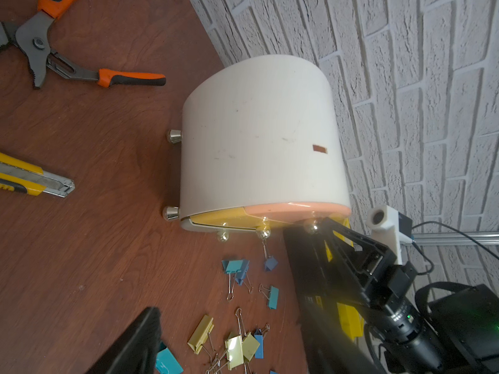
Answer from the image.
Tell the distance of the fingers tips to the yellow-and-black utility knife. Answer in cm.
Answer:
My estimate: 23.7 cm.
